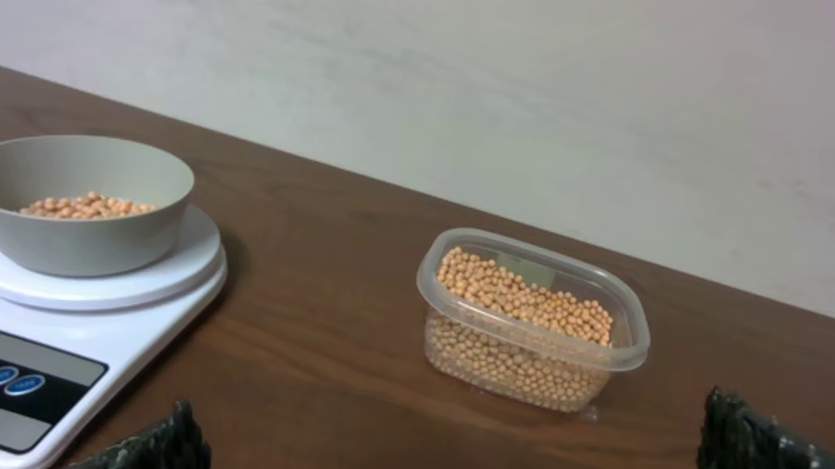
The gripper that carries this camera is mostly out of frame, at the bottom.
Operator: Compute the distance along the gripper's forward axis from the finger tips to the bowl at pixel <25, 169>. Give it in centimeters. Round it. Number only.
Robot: 24
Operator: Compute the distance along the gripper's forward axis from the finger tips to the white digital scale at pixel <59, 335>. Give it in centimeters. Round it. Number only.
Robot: 16
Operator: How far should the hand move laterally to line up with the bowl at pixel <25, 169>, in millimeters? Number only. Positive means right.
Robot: -268
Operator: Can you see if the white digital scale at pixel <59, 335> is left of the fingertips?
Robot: yes
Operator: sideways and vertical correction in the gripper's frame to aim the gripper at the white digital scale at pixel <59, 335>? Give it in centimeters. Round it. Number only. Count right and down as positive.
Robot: -21, 7
